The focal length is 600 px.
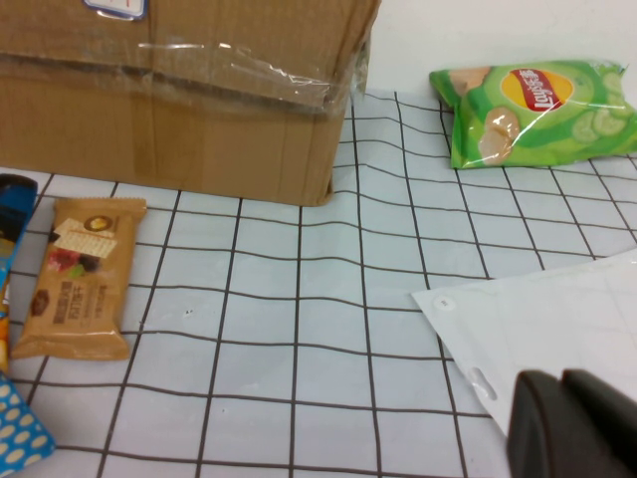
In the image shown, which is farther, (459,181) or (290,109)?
(459,181)

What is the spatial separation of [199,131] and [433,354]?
0.222 metres

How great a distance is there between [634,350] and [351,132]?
11.67 inches

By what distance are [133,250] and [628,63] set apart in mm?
515

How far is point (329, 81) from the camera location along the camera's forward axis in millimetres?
395

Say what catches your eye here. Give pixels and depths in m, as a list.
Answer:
- white sheet (557, 308): 0.443 m
- green chip bag (537, 109): 0.545 m

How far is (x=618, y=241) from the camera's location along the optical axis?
51.6 centimetres

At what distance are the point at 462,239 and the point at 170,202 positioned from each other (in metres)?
0.231

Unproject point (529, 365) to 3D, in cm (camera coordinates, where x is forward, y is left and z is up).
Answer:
(39.9, -14.0, -7.5)

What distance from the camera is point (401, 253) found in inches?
18.12

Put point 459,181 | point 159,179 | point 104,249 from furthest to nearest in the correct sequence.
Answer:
point 459,181 > point 159,179 > point 104,249

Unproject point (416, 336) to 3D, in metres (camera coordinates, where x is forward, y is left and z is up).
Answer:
(0.403, -0.067, -0.056)

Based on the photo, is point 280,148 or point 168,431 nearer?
point 168,431

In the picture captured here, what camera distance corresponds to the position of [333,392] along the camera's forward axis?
0.361m

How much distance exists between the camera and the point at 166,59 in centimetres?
38.4

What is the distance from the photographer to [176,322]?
1.245 feet

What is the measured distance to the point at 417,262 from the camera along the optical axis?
456 mm

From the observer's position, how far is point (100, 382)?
0.341 metres
